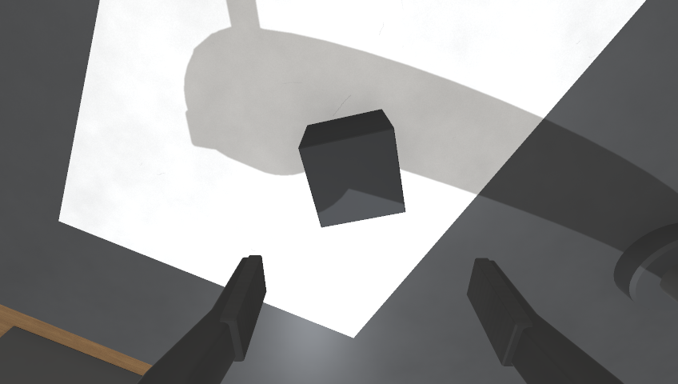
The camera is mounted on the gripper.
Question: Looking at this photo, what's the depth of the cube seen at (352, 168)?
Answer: About 18 cm

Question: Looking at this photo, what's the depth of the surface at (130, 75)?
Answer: About 22 cm

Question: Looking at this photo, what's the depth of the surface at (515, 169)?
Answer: About 25 cm

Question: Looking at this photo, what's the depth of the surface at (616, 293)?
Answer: About 31 cm

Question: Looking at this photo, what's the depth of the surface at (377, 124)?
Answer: About 19 cm

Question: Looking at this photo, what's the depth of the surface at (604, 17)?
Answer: About 20 cm

